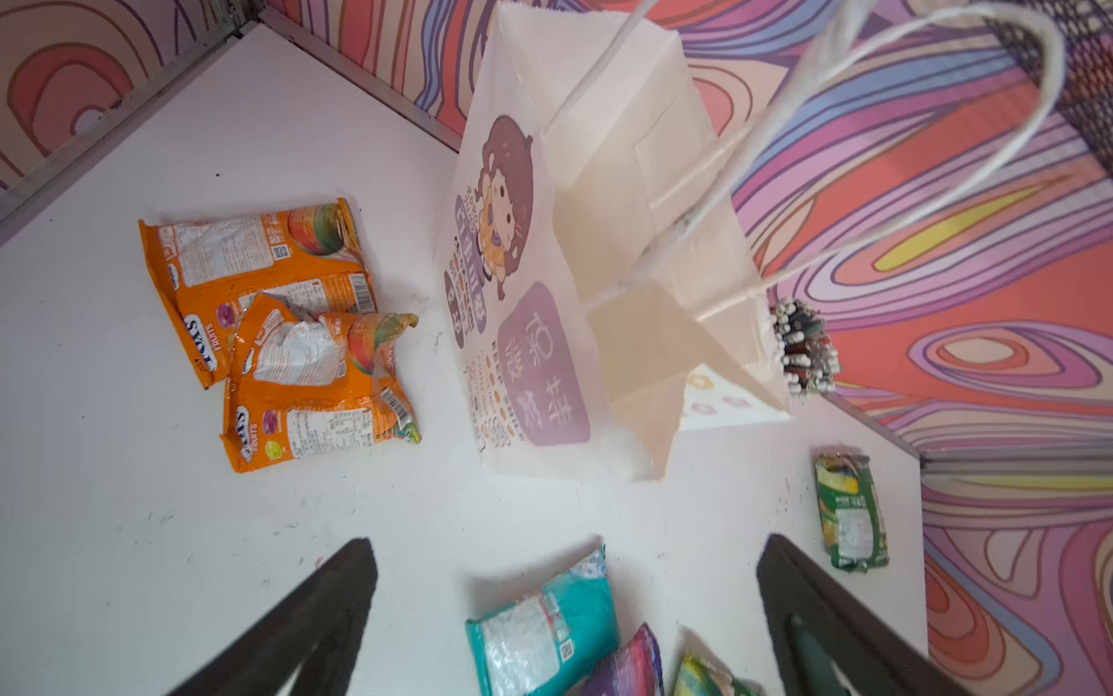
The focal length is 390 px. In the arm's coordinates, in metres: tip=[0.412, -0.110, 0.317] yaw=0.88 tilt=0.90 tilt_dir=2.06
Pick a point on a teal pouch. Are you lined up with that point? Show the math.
Teal pouch: pixel (539, 644)
Where the gripper would land if lowered straight down: (412, 514)
Error right in the image ~ 0.108 m
Error up in the image ~ -0.096 m
Image right, in the arm's axes = (cos(yaw), sin(yaw)) = (cos(0.88), sin(0.88)) = (0.637, 0.771)
Image up, in the arm's axes = (-sin(yaw), cos(yaw)) = (-0.771, 0.637)
Move = error right * image right + error up * image up = 0.108 * (0.637, 0.771) + (-0.096) * (-0.771, 0.637) = (0.143, 0.022) m
New position = tip + move = (0.412, -0.110) + (0.143, 0.022) = (0.555, -0.088) m
Length of the move = sqrt(0.143**2 + 0.022**2) = 0.145 m
Lined up (within 0.02 m)? 0.145 >= 0.02, so no
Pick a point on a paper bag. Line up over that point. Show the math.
Paper bag: pixel (585, 387)
Where the gripper would land if lowered straight down: (412, 514)
Error right in the image ~ 0.033 m
Error up in the image ~ 0.054 m
Image right, in the arm's axes = (cos(yaw), sin(yaw)) = (cos(0.88), sin(0.88)) = (0.637, 0.771)
Image up, in the arm's axes = (-sin(yaw), cos(yaw)) = (-0.771, 0.637)
Move = error right * image right + error up * image up = 0.033 * (0.637, 0.771) + 0.054 * (-0.771, 0.637) = (-0.021, 0.060) m
New position = tip + move = (0.412, -0.110) + (-0.021, 0.060) = (0.391, -0.050) m
Length of the move = sqrt((-0.021)**2 + 0.060**2) = 0.064 m
Already lined up (within 0.02 m)? 0.064 >= 0.02, so no
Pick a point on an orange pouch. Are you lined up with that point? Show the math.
Orange pouch: pixel (287, 254)
Where the gripper would land if lowered straight down: (412, 514)
Error right in the image ~ -0.130 m
Error up in the image ~ 0.199 m
Image right, in the arm's axes = (cos(yaw), sin(yaw)) = (cos(0.88), sin(0.88)) = (0.637, 0.771)
Image up, in the arm's axes = (-sin(yaw), cos(yaw)) = (-0.771, 0.637)
Move = error right * image right + error up * image up = -0.130 * (0.637, 0.771) + 0.199 * (-0.771, 0.637) = (-0.236, 0.027) m
New position = tip + move = (0.412, -0.110) + (-0.236, 0.027) = (0.176, -0.083) m
Length of the move = sqrt((-0.236)**2 + 0.027**2) = 0.238 m
Lined up (within 0.02 m)? 0.238 >= 0.02, so no
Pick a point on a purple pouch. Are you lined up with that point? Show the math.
Purple pouch: pixel (628, 673)
Where the gripper would land if lowered straight down: (412, 514)
Error right in the image ~ 0.176 m
Error up in the image ~ -0.118 m
Image right, in the arm's axes = (cos(yaw), sin(yaw)) = (cos(0.88), sin(0.88)) = (0.637, 0.771)
Image up, in the arm's axes = (-sin(yaw), cos(yaw)) = (-0.771, 0.637)
Move = error right * image right + error up * image up = 0.176 * (0.637, 0.771) + (-0.118) * (-0.771, 0.637) = (0.203, 0.061) m
New position = tip + move = (0.412, -0.110) + (0.203, 0.061) = (0.615, -0.049) m
Length of the move = sqrt(0.203**2 + 0.061**2) = 0.212 m
Lined up (within 0.02 m)? 0.212 >= 0.02, so no
